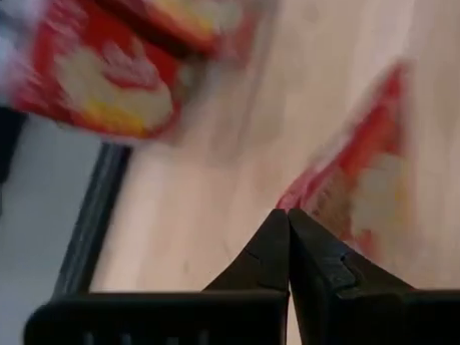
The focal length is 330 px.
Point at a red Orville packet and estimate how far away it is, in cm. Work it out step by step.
Location: (96, 79)
Edges: (80, 126), (125, 23)
Apparent size = sqrt((125 - 80)^2 + (126 - 23)^2) = 112 px
Real size ≈ 10.6 cm
Distance from the camera = focal length * real size / apparent size = 330 * 10.6 / 112 = 31.2 cm
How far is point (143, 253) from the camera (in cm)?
36.0
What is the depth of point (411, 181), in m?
0.27
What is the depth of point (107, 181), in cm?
39.7
